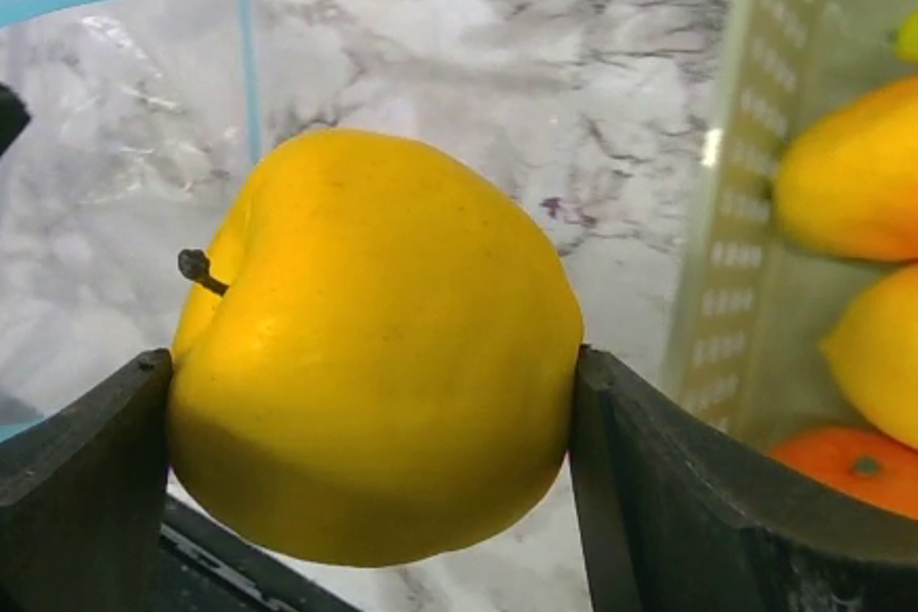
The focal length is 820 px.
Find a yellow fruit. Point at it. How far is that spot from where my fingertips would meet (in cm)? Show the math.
Where the fingertips would meet: pixel (387, 371), depth ~ 14.9 cm
Yellow fruit: pixel (367, 413), depth ~ 11.5 cm
Forward = object depth - fingertip depth = 11.5 - 14.9 = -3.4 cm
Right of the fingertips ~ -0.1 cm
Down from the fingertips ~ 0.1 cm
Distance = sqrt(forward**2 + right**2 + down**2) = sqrt((-3.4)**2 + (-0.1)**2 + 0.1**2) = 3.4 cm
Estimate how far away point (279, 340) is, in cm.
11.6
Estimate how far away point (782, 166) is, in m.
0.250
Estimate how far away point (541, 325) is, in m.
0.128
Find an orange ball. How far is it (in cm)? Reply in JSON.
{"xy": [866, 466], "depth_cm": 22.7}
